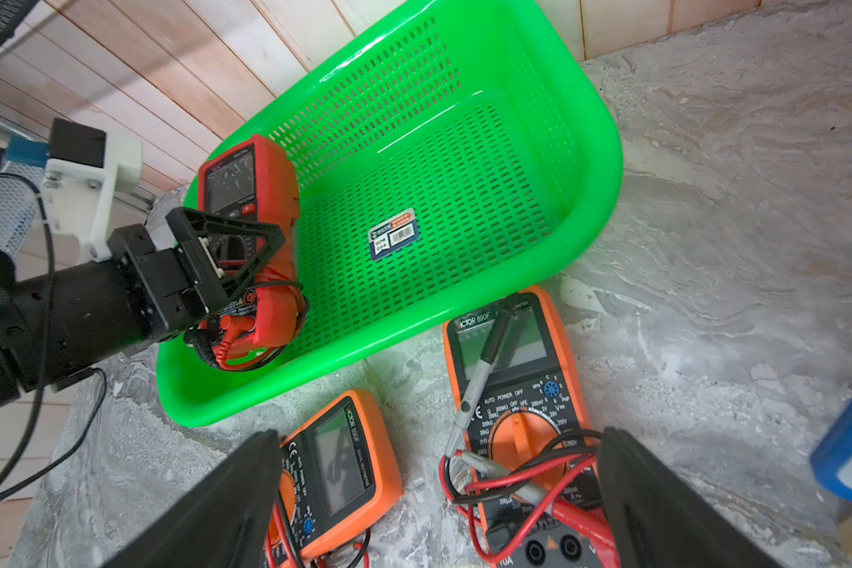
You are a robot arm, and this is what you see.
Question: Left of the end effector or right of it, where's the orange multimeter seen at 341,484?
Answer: left

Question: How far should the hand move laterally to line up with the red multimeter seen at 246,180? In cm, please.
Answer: 17.0 cm to the left

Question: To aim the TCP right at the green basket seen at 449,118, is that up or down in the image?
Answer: up

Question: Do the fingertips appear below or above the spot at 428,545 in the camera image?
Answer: above

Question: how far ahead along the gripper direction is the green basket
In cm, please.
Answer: ~33.5 cm

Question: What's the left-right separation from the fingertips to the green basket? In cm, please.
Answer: 0.5 cm to the right

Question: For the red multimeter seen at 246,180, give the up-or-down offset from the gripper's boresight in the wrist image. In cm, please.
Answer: 0.3 cm up

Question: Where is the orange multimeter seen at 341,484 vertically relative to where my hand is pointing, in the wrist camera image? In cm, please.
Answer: 15.6 cm down

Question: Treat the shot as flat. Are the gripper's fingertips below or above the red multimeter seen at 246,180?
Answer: below

